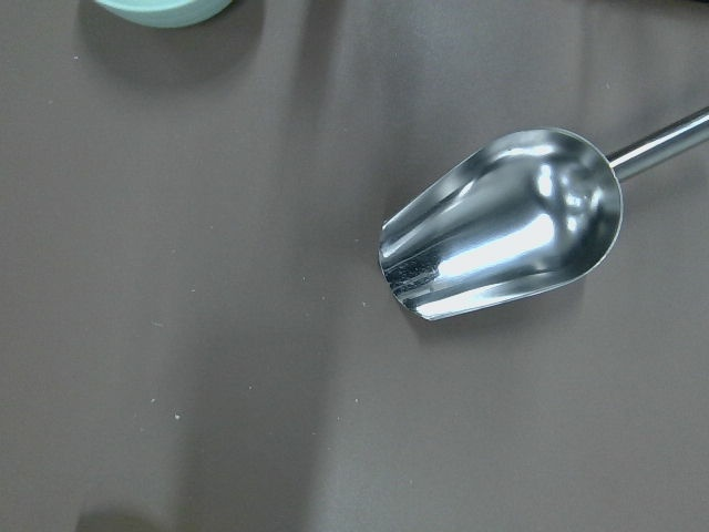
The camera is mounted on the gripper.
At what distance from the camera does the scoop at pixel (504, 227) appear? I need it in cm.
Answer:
About 32.6 cm.
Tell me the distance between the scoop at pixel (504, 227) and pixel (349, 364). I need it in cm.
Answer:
About 13.5 cm.
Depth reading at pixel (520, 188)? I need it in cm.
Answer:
About 32.3 cm.
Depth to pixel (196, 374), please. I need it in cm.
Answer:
About 34.3 cm.
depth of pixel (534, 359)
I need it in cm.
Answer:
About 34.1 cm.
